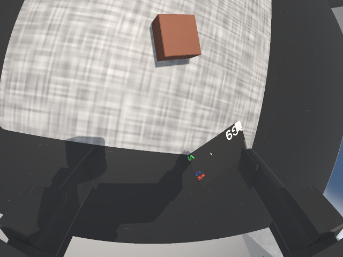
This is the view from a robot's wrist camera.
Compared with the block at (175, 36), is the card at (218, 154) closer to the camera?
no
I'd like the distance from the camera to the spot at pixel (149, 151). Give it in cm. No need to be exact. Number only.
18
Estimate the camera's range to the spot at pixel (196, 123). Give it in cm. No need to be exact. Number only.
19
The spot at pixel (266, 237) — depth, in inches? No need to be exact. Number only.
42
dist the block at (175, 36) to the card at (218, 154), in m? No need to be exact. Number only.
0.15
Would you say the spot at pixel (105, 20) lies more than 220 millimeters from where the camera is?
no
